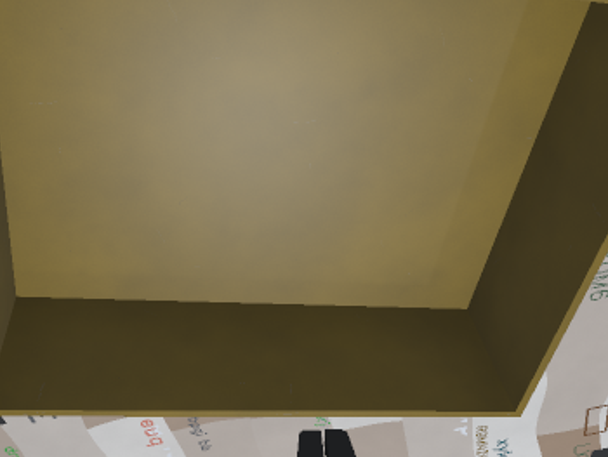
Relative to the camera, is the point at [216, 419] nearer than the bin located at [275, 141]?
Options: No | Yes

No

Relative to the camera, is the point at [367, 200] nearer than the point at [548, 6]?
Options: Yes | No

No

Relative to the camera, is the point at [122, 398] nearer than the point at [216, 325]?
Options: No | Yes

Yes

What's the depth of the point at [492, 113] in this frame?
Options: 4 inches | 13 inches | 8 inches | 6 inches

13 inches

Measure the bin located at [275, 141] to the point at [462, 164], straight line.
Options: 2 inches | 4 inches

4 inches

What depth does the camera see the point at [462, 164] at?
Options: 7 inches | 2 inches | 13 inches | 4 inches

13 inches

